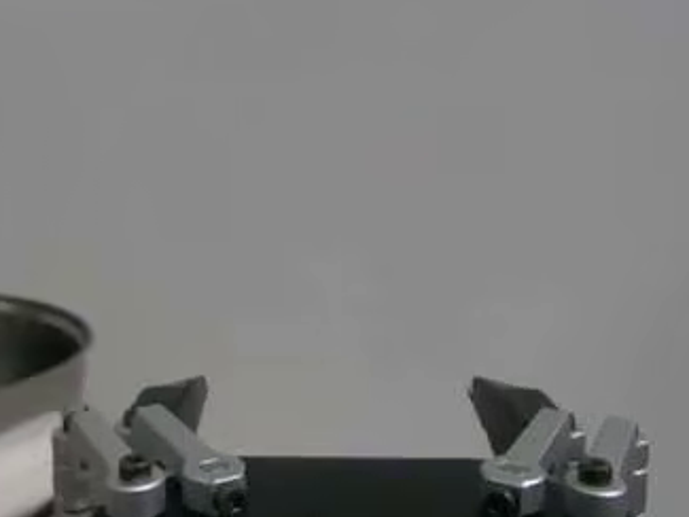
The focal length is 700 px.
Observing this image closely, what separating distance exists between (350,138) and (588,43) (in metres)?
0.19

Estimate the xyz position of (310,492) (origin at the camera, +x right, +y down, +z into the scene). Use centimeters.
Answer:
(-0.8, 5.3, 15.8)

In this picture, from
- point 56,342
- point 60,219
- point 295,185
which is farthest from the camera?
point 60,219

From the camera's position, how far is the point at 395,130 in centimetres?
54.8

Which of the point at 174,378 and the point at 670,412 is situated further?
the point at 174,378

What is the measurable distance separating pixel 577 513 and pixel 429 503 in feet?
0.10

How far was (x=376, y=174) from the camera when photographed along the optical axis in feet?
1.83

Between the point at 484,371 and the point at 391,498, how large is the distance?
1.333ft

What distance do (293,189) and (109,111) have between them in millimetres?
196

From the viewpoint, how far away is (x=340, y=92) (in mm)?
559

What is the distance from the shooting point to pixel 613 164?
1.663 feet

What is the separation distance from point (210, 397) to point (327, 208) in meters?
0.20

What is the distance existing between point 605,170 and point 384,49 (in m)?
0.19

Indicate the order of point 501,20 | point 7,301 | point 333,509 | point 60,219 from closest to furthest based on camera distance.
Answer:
point 333,509
point 7,301
point 501,20
point 60,219

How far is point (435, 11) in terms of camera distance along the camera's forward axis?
1.742 feet

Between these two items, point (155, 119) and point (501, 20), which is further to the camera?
point (155, 119)

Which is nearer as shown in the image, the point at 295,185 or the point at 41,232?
the point at 295,185

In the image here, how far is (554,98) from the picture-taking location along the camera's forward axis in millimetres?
513

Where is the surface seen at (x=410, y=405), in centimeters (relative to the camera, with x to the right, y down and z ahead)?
(5.2, 11.8, 57.0)

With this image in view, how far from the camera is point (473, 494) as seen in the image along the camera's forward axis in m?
0.16

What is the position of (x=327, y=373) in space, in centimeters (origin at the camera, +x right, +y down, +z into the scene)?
(-1.5, 9.6, 58.7)

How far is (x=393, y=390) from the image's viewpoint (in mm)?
572

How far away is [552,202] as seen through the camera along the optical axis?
1.713 ft
